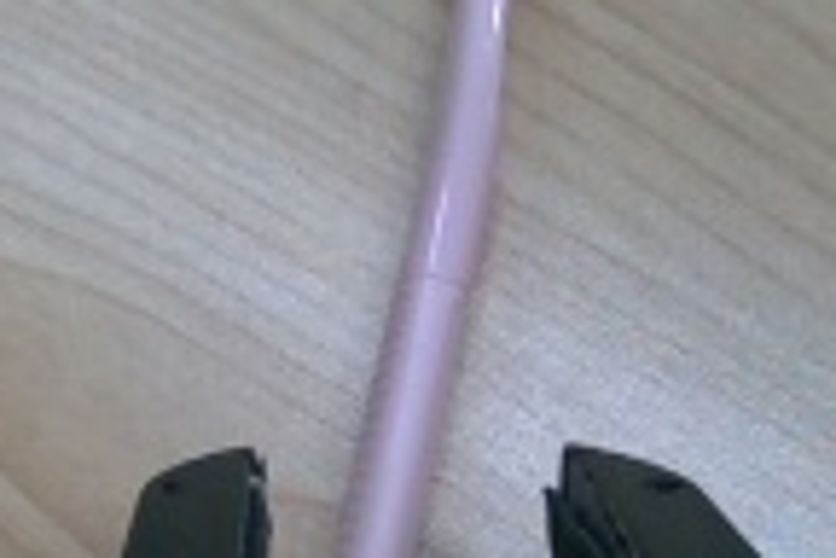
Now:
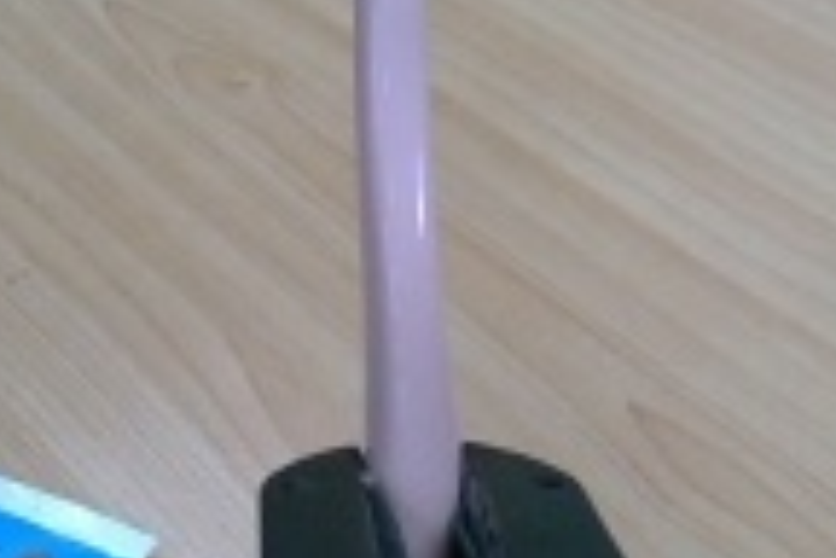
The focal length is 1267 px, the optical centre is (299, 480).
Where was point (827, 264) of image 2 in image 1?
out of view
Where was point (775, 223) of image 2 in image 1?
out of view
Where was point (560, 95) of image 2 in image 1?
out of view
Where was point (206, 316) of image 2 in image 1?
out of view
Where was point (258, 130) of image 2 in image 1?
out of view
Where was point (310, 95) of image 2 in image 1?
out of view
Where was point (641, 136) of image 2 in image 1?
out of view
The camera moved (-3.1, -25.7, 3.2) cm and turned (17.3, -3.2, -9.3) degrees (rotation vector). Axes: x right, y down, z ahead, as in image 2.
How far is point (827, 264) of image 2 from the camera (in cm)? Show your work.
Match in image 1: out of view, so can't triangulate
Depth: about 31.2 cm
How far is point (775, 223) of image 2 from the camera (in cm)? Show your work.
Match in image 1: out of view, so can't triangulate
Depth: about 32.0 cm
